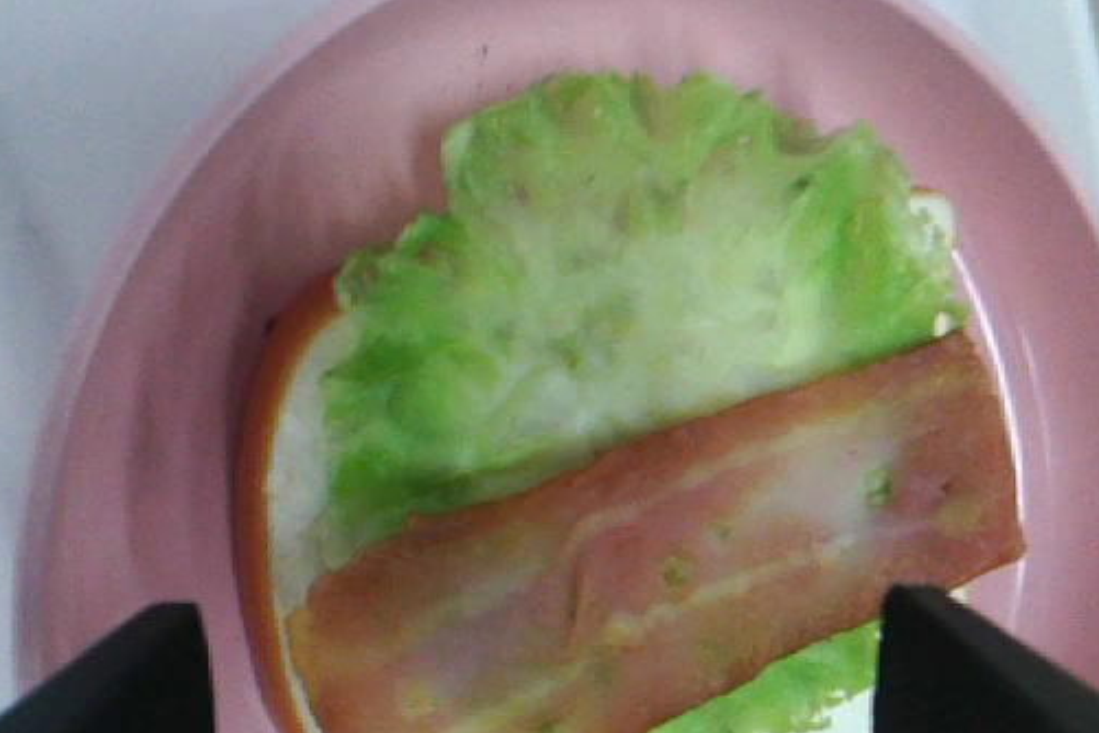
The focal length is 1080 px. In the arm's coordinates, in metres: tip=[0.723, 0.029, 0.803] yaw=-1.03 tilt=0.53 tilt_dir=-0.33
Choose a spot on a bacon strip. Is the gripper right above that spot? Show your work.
Bacon strip: at (501, 644)
Going straight down, the gripper lands at: (430, 604)
Gap right in the picture: about 0.011 m
Gap up in the picture: about -0.008 m
Picture right, in the arm's axes = (cos(yaw), sin(yaw)) = (cos(-1.03), sin(-1.03)) = (0.515, -0.857)
Picture up, in the arm's axes = (-sin(yaw), cos(yaw)) = (0.857, 0.515)
Move = gap right * picture right + gap up * picture up = 0.011 * (0.515, -0.857) + (-0.008) * (0.857, 0.515) = (-0.001, -0.014) m
Goal = tip + move = (0.723, 0.029) + (-0.001, -0.014) = (0.722, 0.015) m
Distance to move = sqrt((-0.001)^2 + (-0.014)^2) = 0.014 m
Lined up (within 0.02 m)? 0.014 < 0.02, so yes
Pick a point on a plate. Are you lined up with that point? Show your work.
Plate: at (314, 161)
Going straight down, the gripper lands at: (430, 604)
Gap right in the picture: about -0.012 m
Gap up in the picture: about 0.063 m
Picture right, in the arm's axes = (cos(yaw), sin(yaw)) = (cos(-1.03), sin(-1.03)) = (0.515, -0.857)
Picture up, in the arm's axes = (-sin(yaw), cos(yaw)) = (0.857, 0.515)
Move = gap right * picture right + gap up * picture up = -0.012 * (0.515, -0.857) + 0.063 * (0.857, 0.515) = (0.048, 0.043) m
Goal = tip + move = (0.723, 0.029) + (0.048, 0.043) = (0.771, 0.072) m
Distance to move = sqrt(0.048^2 + 0.043^2) = 0.064 m
Lined up (within 0.02 m)? 0.064 >= 0.02, so no
